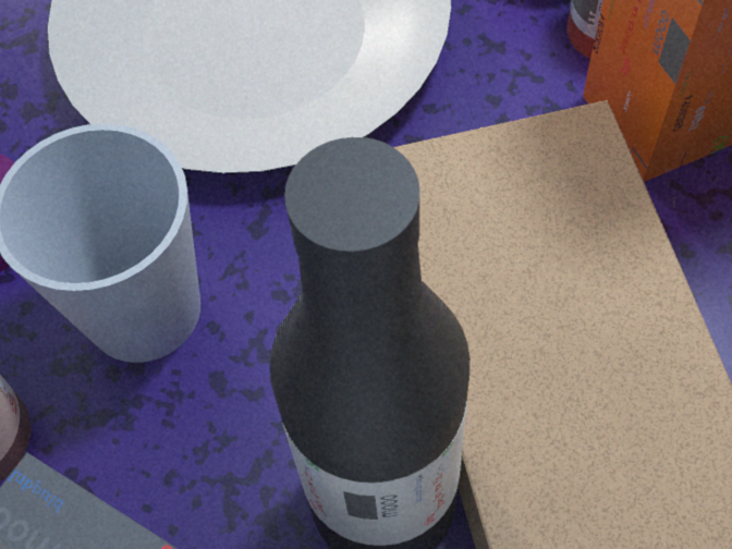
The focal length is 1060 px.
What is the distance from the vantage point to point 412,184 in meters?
0.236

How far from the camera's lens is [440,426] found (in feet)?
1.003

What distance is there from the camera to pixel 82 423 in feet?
1.510

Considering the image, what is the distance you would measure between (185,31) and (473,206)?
0.201 meters

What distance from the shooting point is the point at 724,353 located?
46.3 cm

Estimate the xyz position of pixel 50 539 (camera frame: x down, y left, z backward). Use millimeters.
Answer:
(78, 93, -314)

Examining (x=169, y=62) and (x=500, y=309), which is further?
(x=169, y=62)

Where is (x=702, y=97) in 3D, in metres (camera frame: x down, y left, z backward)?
(-0.076, -0.145, -0.460)

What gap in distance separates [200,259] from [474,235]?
133 millimetres

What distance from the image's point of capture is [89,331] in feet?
1.437

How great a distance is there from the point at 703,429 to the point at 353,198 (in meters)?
0.223

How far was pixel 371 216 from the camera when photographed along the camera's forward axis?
23.3 centimetres

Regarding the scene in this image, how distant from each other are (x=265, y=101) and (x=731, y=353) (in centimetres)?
25.2

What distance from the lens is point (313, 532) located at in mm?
433

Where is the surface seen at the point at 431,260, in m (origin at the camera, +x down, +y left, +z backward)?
(-0.006, -0.027, -0.441)

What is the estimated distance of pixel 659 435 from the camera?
1.314ft

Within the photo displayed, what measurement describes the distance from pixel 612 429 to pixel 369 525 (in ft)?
0.336

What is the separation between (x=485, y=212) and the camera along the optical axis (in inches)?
17.73

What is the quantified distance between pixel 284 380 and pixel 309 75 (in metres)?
0.271
